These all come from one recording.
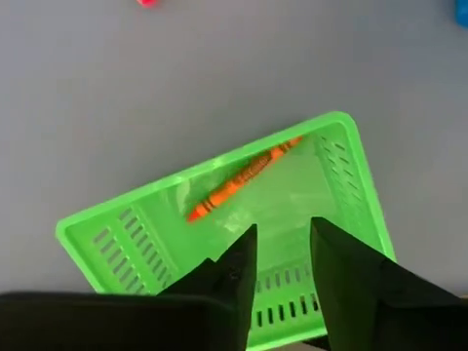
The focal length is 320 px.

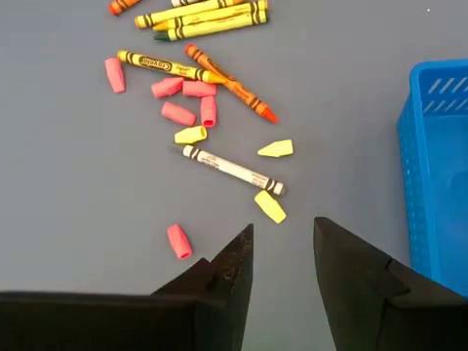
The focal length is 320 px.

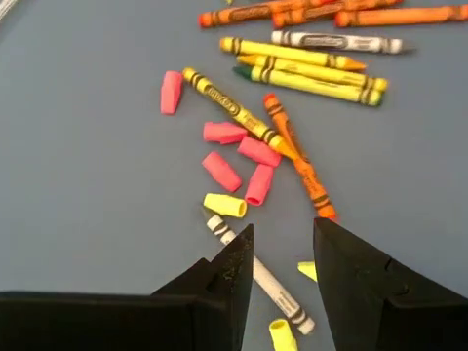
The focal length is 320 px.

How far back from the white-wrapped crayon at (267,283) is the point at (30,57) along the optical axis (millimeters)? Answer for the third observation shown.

62 millimetres

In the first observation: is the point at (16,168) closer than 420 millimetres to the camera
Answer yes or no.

yes

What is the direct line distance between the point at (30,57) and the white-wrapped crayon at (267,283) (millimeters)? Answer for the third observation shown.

221 millimetres

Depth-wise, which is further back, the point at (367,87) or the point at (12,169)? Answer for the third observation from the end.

the point at (12,169)

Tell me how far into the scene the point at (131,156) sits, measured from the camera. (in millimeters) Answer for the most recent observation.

199 millimetres

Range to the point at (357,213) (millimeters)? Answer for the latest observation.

173 millimetres

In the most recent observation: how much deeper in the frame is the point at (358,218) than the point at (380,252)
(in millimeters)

96 millimetres

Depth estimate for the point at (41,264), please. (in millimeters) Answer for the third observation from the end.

244 millimetres

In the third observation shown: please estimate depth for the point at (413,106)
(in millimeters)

184 millimetres

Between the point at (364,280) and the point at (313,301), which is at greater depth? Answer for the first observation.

the point at (313,301)

